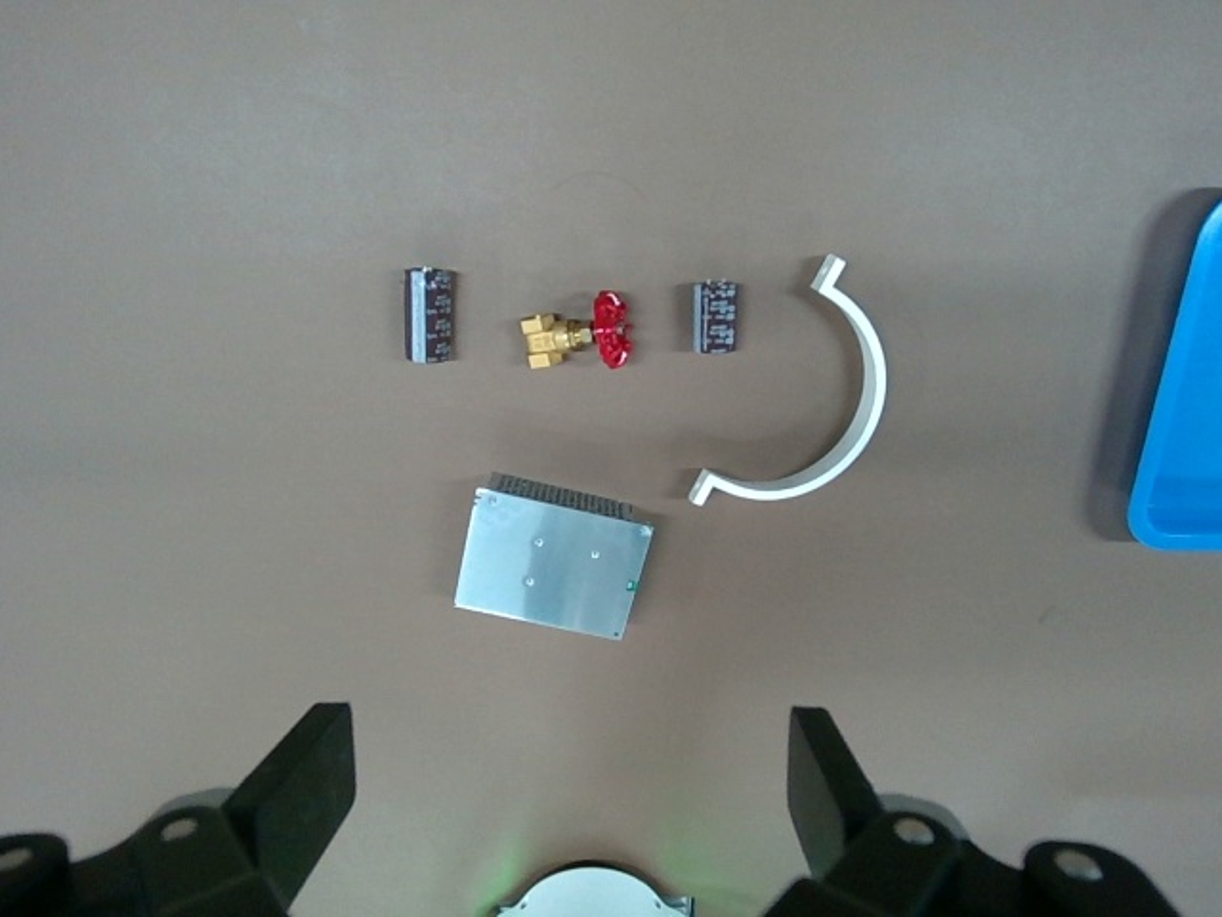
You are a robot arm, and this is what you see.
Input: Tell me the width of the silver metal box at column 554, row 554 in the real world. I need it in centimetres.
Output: About 12.8 centimetres, judging by the image.
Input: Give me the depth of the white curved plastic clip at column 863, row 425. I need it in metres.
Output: It's about 0.530 metres away.
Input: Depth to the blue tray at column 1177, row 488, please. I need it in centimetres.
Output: The blue tray at column 1177, row 488 sits about 57.1 centimetres away.
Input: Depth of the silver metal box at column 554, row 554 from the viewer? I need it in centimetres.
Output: The silver metal box at column 554, row 554 sits about 54.1 centimetres away.
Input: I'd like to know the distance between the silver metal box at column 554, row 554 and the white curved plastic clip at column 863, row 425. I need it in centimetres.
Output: That's roughly 24.2 centimetres.
